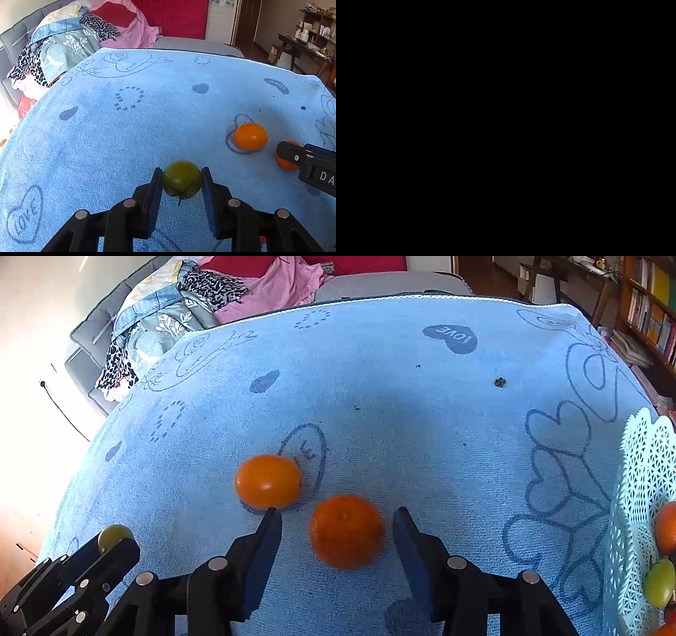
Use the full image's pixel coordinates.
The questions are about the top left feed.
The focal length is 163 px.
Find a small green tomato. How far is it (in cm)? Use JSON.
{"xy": [182, 179], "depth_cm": 10.9}
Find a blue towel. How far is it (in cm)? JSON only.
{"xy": [120, 141], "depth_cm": 18.9}
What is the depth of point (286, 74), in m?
0.428
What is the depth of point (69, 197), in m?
0.129
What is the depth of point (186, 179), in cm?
10.9
